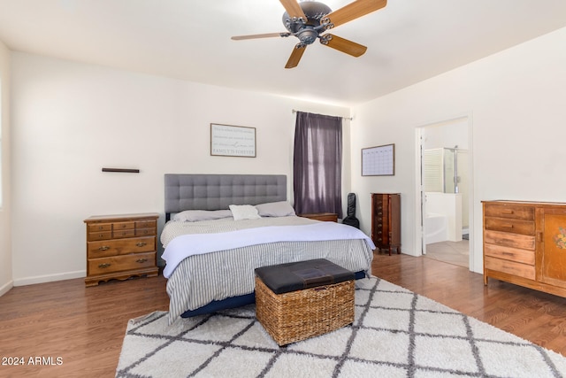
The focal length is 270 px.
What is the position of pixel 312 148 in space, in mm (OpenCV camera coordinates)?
(570, -782, 5219)

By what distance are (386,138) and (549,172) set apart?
94.6 inches

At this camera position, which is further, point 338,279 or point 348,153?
point 348,153

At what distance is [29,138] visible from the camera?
3342mm

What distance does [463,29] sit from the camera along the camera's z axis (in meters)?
2.79

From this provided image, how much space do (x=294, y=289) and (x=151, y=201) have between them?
290 centimetres

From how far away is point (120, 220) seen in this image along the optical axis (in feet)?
11.1

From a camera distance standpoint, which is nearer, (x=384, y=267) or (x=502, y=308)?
(x=502, y=308)

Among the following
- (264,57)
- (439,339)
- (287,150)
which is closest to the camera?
(439,339)

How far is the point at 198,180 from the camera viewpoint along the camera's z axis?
4191 millimetres

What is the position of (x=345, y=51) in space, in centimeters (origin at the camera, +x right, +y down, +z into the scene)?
(60, -132, 262)

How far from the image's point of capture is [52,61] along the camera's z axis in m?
3.44

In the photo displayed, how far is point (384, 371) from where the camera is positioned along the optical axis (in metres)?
1.70

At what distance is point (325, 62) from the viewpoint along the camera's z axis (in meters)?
3.52

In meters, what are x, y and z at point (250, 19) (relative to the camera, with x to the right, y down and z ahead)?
(-0.31, -1.61, 2.59)

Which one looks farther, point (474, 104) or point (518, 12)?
point (474, 104)

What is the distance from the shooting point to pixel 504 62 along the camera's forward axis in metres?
3.30

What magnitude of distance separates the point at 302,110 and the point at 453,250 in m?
3.71

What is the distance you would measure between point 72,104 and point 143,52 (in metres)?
1.23

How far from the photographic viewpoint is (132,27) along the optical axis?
8.93 ft

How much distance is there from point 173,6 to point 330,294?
2776 millimetres

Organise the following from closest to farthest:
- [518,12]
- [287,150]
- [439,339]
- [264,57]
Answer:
[439,339] → [518,12] → [264,57] → [287,150]

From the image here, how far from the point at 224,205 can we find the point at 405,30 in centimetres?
331
